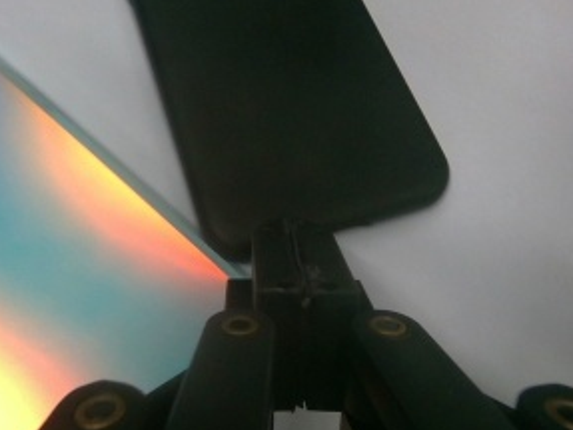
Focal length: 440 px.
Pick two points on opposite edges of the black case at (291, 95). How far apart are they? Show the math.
True span ~ 7.3 cm
Endpoints: (174, 132), (394, 64)
Apparent span = sqrt((394 - 174)**2 + (132 - 64)**2) = 230 px
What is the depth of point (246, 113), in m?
0.128
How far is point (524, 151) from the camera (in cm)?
14.3
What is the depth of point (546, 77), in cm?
15.4
